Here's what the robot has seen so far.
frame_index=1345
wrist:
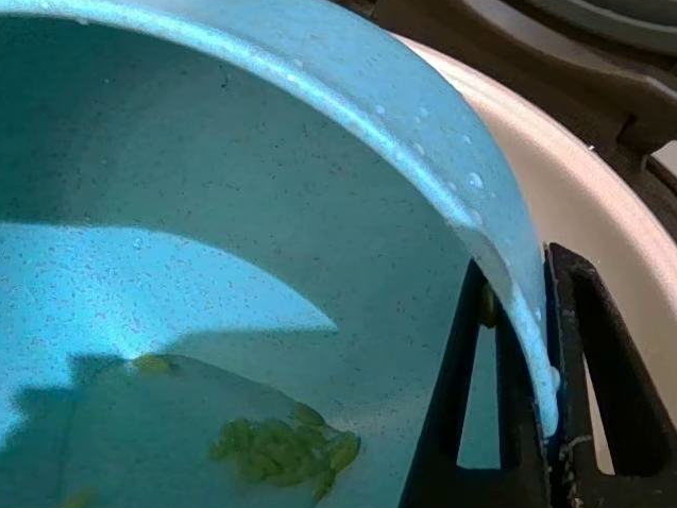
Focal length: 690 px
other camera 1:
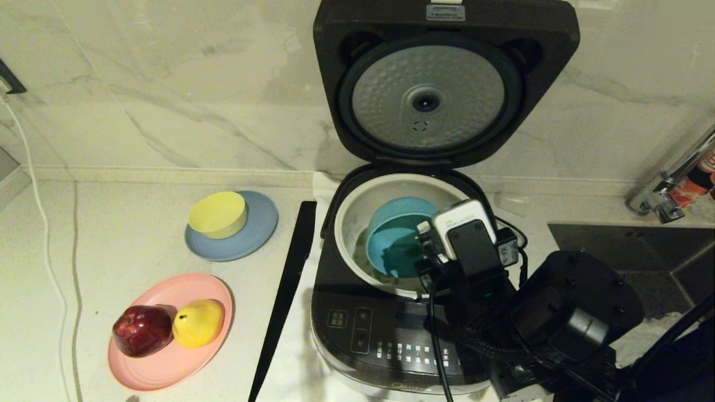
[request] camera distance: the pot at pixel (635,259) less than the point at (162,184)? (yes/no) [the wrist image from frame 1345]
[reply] no
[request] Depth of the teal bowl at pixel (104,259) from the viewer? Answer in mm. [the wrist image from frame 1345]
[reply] roughly 150 millimeters
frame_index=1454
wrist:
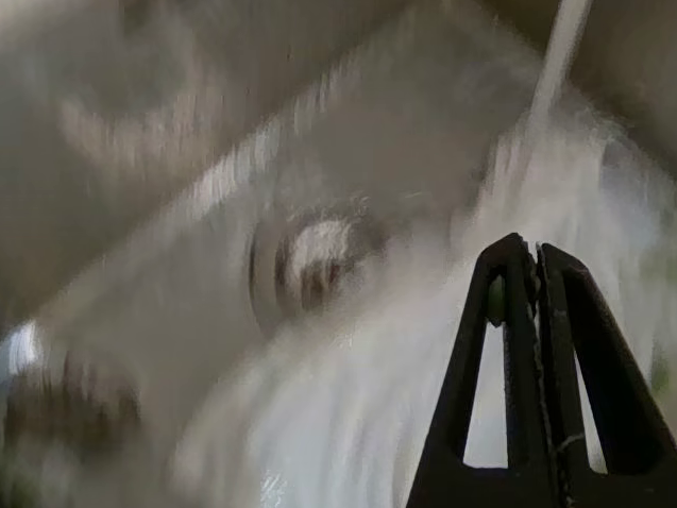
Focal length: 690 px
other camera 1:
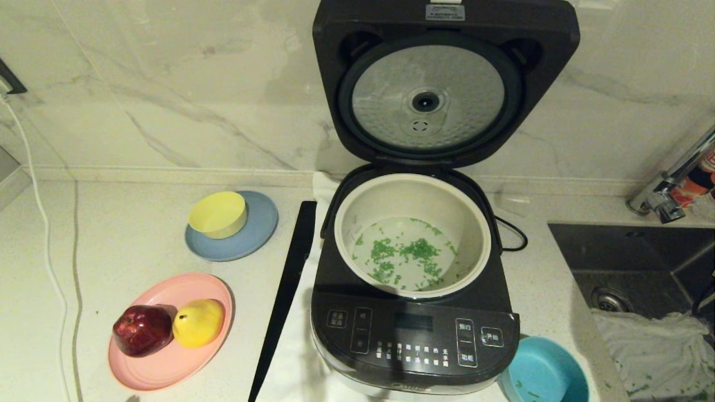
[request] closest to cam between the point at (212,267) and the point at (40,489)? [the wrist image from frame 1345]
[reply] the point at (40,489)
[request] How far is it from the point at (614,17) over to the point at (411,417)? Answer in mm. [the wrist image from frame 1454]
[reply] roughly 312 millimeters
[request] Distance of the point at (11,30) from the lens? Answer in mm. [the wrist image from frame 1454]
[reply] roughly 312 millimeters
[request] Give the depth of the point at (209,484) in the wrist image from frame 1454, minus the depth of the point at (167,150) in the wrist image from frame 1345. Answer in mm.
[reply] 308 millimeters
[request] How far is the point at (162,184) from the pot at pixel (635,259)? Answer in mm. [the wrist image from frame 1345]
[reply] roughly 151 millimeters
